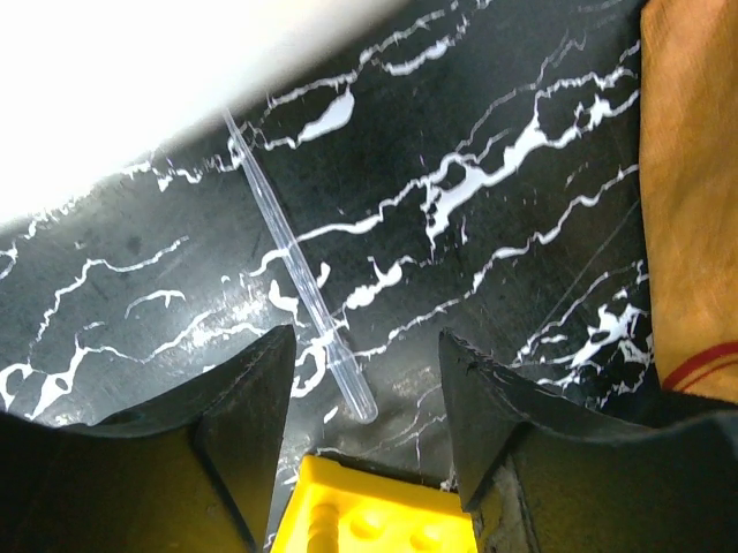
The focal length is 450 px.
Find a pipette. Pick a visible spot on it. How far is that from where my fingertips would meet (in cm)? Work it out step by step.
Where the fingertips would meet: pixel (364, 339), depth ≈ 14.9 cm
Pipette: pixel (341, 362), depth ≈ 20.5 cm
Ahead = object depth − fingertip depth = 20.5 − 14.9 = 5.6 cm
Right of the fingertips ≈ -1.1 cm
Down from the fingertips ≈ 1.8 cm
Straight-line distance = √(ahead² + right² + down²) = √(5.6² + (-1.1)² + 1.8²) = 6.0 cm
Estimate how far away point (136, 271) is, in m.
0.187
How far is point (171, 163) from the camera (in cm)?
17.5
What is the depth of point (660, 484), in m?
0.043
